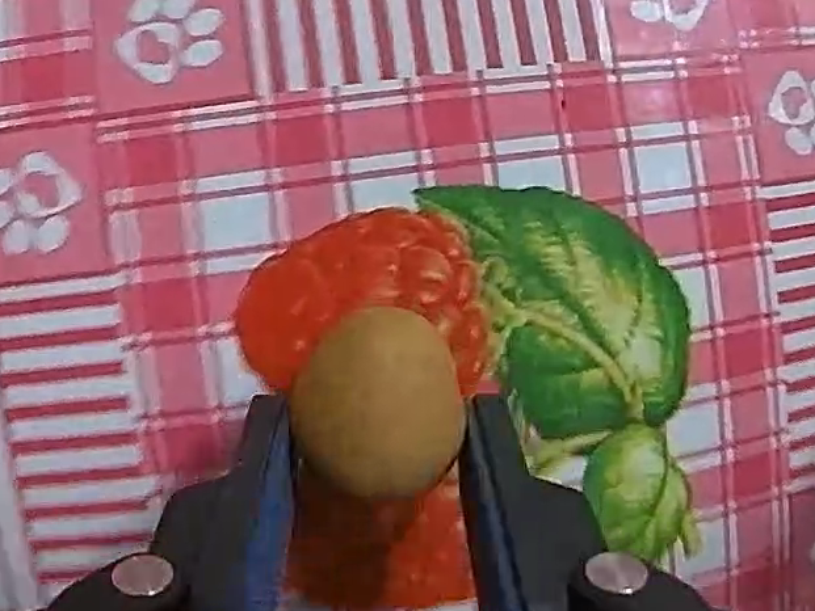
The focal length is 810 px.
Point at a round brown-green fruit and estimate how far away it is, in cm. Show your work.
Pixel: (376, 394)
Endpoints: (377, 307), (377, 497)
Size in the image = 497 - 307 = 190 px
True size ≈ 2.8 cm
Distance from the camera = focal length × true size / size in the image = 810 × 2.8 / 190 = 11.9 cm
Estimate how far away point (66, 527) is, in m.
0.137
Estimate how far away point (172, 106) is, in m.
0.144
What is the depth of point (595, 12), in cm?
15.3
